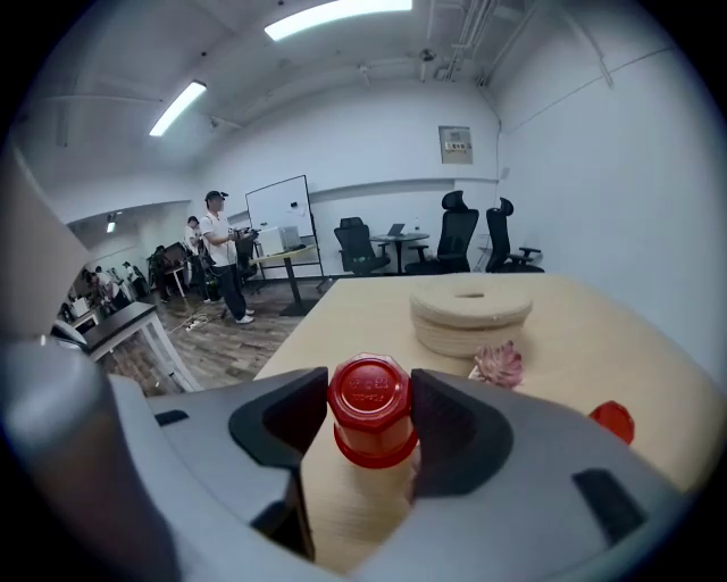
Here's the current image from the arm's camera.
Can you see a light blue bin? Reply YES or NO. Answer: NO
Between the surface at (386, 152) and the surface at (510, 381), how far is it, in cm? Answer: I'd say 268.3 centimetres.
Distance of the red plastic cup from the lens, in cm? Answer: 8.3 centimetres.
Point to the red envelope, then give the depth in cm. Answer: This photo doesn't show any red envelope.
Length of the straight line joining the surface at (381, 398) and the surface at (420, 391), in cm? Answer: Around 2.2 centimetres.
